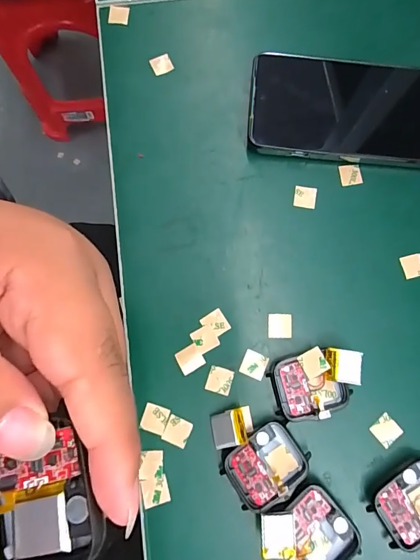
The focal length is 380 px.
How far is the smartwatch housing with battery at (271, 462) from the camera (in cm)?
22.5
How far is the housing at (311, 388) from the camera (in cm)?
23.2
